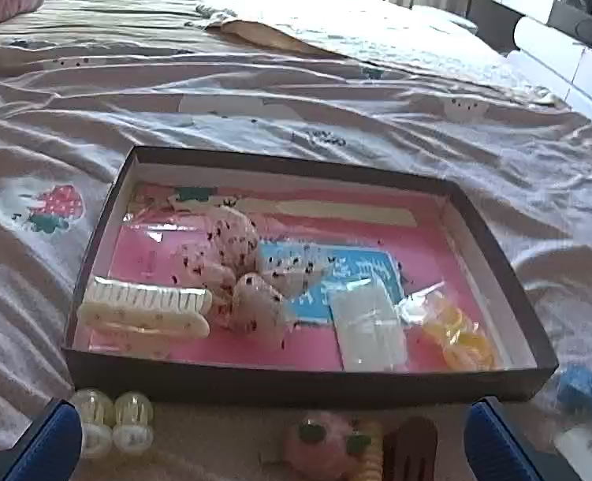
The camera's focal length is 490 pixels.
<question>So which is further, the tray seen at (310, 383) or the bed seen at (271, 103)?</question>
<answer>The bed.</answer>
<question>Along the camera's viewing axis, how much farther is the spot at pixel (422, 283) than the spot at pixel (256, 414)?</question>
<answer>~12 centimeters.</answer>
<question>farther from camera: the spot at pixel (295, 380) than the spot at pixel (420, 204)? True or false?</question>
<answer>False.</answer>
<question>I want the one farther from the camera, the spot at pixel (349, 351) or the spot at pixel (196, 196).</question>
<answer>The spot at pixel (196, 196).</answer>
